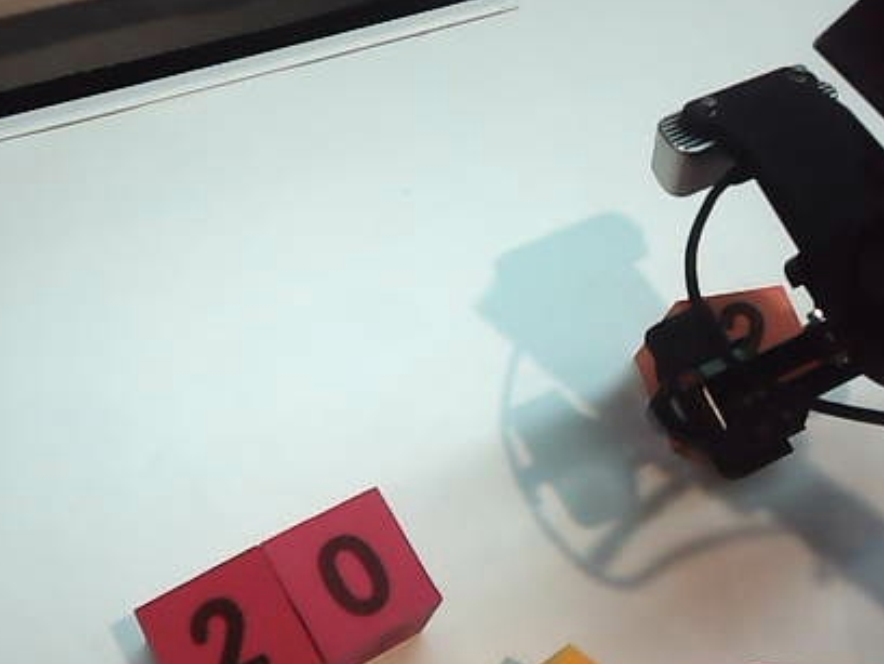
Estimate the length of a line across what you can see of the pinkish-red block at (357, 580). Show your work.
True size ≈ 4.9 cm
Edge pixels: (296, 611), (414, 552)
Size in the image = √((414 − 296)² + (611 − 552)²) = 132 px
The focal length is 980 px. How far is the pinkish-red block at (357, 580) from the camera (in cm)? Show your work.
Distance from the camera = focal length × true size ÷ size in the image = 980 × 4.9 ÷ 132 = 36.4 cm
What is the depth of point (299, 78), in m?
0.536
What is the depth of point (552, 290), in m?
0.487
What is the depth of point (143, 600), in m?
0.401
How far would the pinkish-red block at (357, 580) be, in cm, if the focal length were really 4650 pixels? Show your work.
Distance from the camera = focal length × true size ÷ size in the image = 4650 × 4.9 ÷ 132 = 172.6 cm
